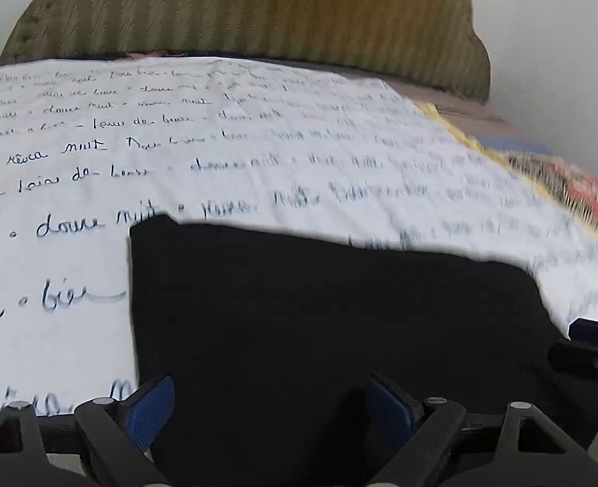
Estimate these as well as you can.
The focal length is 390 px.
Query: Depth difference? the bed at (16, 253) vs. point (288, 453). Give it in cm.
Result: The gap is 5.3 cm.
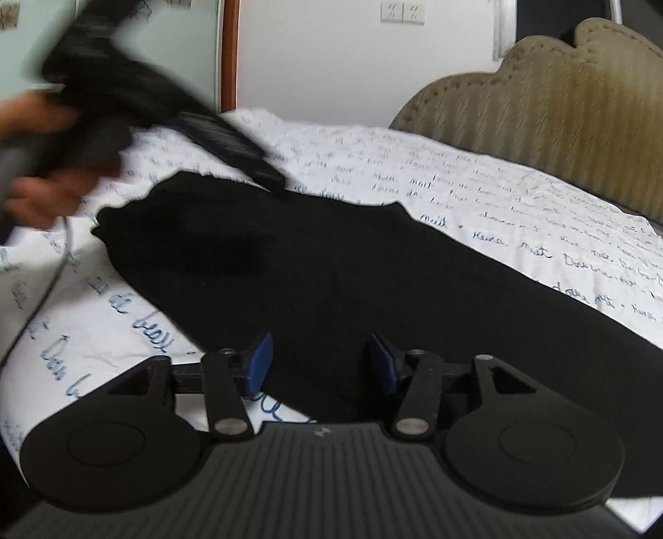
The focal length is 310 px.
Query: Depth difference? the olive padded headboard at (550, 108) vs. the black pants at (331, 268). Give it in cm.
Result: The gap is 53.0 cm.
